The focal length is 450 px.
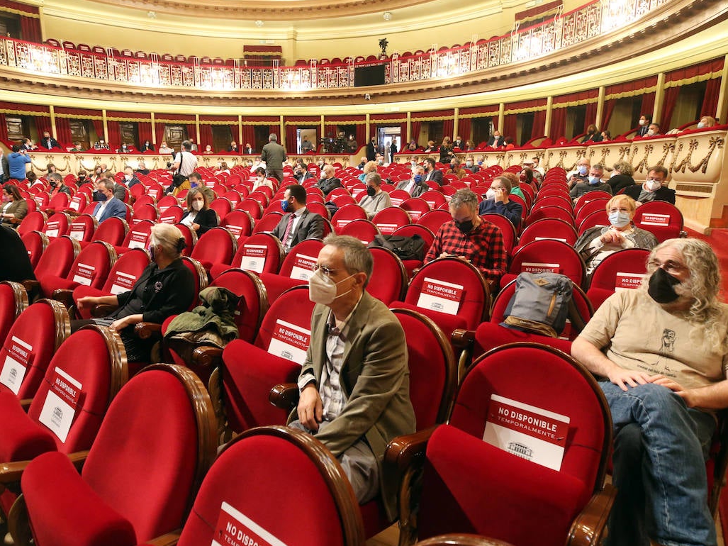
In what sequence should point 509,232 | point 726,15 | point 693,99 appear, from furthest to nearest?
1. point 693,99
2. point 726,15
3. point 509,232

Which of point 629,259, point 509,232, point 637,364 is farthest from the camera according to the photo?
point 509,232

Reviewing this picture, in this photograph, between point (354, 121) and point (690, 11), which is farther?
point (354, 121)

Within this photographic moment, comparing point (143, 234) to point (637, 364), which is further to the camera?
point (143, 234)

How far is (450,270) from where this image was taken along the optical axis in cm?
261

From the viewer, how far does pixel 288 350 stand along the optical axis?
205 cm

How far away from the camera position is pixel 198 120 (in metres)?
17.2

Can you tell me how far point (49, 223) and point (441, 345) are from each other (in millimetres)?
5503

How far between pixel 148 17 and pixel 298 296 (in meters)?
19.8

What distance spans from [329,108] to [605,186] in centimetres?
1351

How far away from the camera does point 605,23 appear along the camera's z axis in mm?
10623

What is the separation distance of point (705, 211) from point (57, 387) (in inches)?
299

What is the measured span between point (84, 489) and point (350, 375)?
811 millimetres

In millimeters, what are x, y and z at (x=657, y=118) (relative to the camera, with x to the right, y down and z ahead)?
(6690, -3560, 10714)

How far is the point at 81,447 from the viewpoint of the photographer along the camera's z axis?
4.69 feet

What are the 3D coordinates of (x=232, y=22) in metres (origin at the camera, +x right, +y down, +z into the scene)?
(-5.43, -10.26, 18.03)

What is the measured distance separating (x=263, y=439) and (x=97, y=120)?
18.4 meters

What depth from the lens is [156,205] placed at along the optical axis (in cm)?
640

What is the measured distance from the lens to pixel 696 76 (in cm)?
980

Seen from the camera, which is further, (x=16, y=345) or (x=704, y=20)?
(x=704, y=20)

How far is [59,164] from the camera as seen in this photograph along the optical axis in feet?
43.8

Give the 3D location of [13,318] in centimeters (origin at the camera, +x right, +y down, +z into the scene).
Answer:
(-173, 22, 213)

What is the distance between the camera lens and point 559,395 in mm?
1386
